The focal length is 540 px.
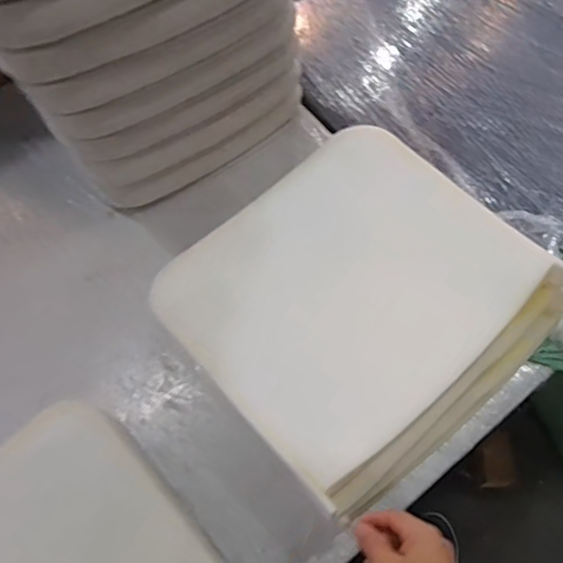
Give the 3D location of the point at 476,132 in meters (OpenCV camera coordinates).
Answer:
(0.390, -0.297, 1.044)

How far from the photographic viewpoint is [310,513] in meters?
0.774

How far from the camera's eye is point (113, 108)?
2.935 ft

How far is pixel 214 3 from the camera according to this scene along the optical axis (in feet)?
2.718

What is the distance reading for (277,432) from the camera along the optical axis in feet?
2.637

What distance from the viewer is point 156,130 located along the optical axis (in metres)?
0.961

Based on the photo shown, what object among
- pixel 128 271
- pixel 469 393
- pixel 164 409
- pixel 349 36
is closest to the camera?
pixel 469 393

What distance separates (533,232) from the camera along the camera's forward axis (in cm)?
92.0

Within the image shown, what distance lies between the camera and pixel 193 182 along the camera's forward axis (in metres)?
1.098

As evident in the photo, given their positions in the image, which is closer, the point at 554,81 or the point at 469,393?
the point at 469,393

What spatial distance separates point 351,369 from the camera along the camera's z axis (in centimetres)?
82.3

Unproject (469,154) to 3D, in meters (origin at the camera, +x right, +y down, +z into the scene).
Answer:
(0.367, -0.246, 1.018)

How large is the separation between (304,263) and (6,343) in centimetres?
54.3

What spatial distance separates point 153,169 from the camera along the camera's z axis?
102.8 cm

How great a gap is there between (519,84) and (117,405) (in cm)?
99.1

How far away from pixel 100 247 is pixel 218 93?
1.141ft

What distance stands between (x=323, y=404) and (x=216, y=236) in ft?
0.987

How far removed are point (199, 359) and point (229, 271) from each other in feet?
0.452

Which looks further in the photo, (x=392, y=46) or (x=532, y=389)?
(x=392, y=46)

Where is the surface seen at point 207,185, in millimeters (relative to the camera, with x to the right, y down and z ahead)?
(-139, -188, 1110)

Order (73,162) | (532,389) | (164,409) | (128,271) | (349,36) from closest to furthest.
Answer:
1. (532,389)
2. (164,409)
3. (128,271)
4. (73,162)
5. (349,36)

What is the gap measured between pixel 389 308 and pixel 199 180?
1.606ft

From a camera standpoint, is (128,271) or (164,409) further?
(128,271)
